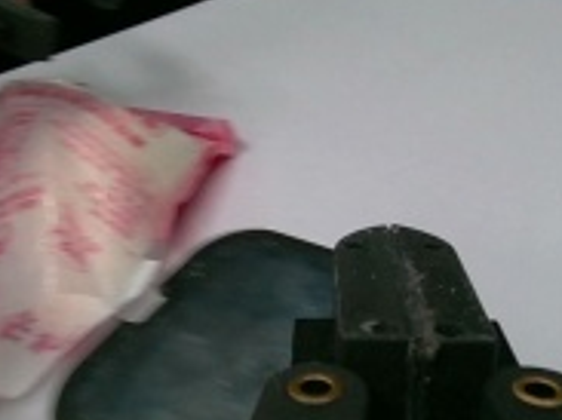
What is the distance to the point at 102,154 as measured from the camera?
1.010ft

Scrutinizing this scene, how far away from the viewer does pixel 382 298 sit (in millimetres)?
88

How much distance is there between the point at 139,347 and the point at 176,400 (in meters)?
0.020

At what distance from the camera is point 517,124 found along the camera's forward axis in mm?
345

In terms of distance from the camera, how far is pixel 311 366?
76 mm

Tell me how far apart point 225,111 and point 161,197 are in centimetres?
11.3

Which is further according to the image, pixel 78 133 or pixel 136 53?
pixel 136 53

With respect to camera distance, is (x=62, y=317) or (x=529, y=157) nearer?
(x=62, y=317)

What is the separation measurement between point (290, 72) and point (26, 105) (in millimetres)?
178

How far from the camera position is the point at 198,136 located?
0.367 m

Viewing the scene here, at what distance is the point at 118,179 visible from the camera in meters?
0.304

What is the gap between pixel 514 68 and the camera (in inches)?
15.24

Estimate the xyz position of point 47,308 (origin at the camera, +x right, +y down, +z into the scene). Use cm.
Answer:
(-9.0, 3.8, 26.2)

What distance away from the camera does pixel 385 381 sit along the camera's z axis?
0.078 m

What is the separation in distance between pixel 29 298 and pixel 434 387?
0.214m

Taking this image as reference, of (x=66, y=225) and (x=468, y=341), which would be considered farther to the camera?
(x=66, y=225)

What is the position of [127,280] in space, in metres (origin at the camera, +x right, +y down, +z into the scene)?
(-0.065, 0.030, 0.286)

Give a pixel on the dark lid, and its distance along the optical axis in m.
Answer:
[179, 354], 0.161 m
